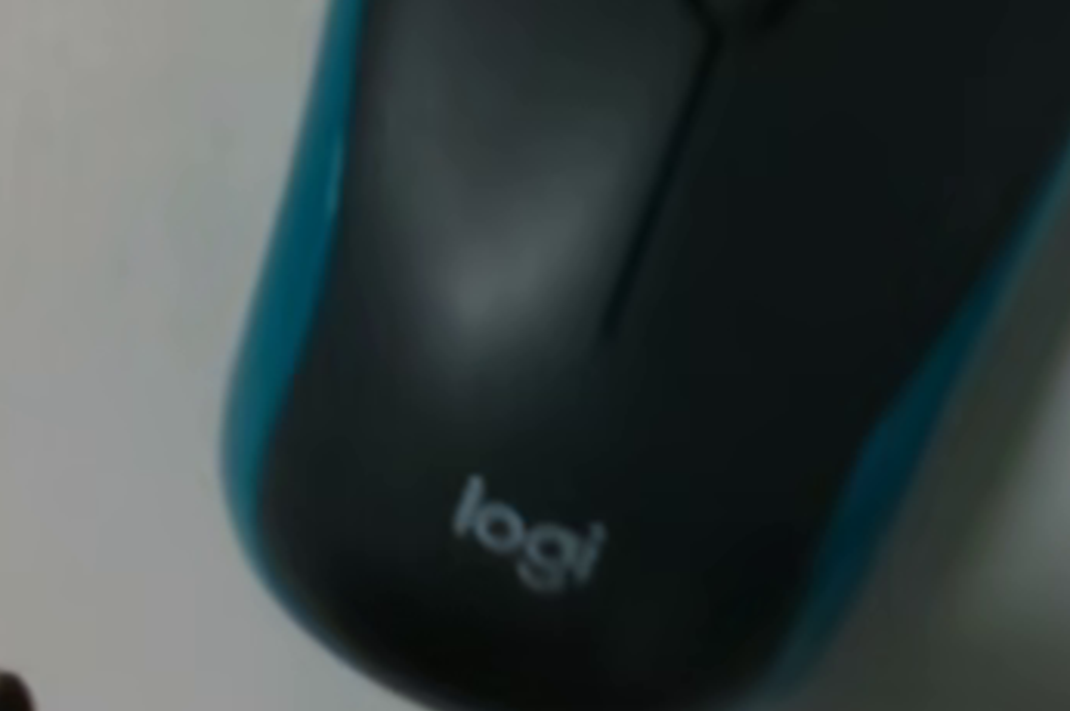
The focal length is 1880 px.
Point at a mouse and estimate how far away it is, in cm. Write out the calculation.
Location: (712, 85)
Edges: (317, 74), (1025, 263)
Size in pixels = √((1025 - 317)² + (263 - 74)²) = 733 px
True size ≈ 5.2 cm
Depth = focal length × true size / size in pixels = 1880 × 5.2 / 733 = 13.3 cm
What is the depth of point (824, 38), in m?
0.130
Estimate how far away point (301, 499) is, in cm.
13.5
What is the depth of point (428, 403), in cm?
12.9
